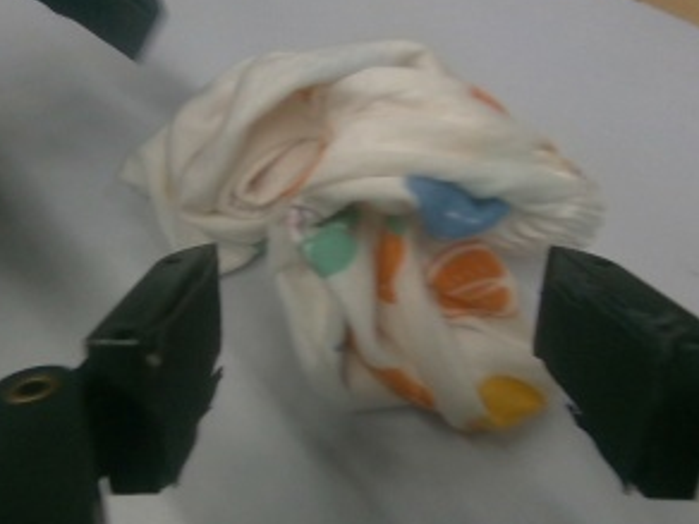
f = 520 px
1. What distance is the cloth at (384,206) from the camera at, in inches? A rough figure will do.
5 inches
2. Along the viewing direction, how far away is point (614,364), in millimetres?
78 millimetres
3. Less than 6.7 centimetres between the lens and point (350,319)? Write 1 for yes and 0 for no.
0
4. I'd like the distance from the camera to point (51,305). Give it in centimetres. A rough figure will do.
16 centimetres
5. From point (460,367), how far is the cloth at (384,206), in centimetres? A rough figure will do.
4 centimetres
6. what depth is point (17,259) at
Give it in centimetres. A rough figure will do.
17 centimetres
